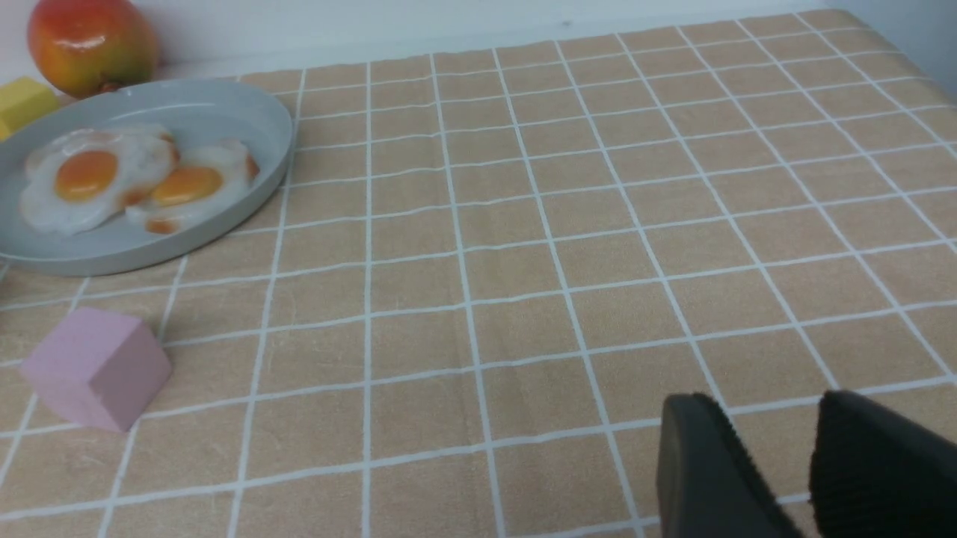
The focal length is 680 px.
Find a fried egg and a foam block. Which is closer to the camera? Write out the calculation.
Fried egg: pixel (207, 184), depth: about 39.4 cm
Foam block: pixel (98, 368), depth: about 26.3 cm
Comparison: 26.3 < 39.4
Closer to the camera: foam block
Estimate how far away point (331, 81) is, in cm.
50.7
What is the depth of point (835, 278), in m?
0.324
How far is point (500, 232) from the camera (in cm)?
36.5
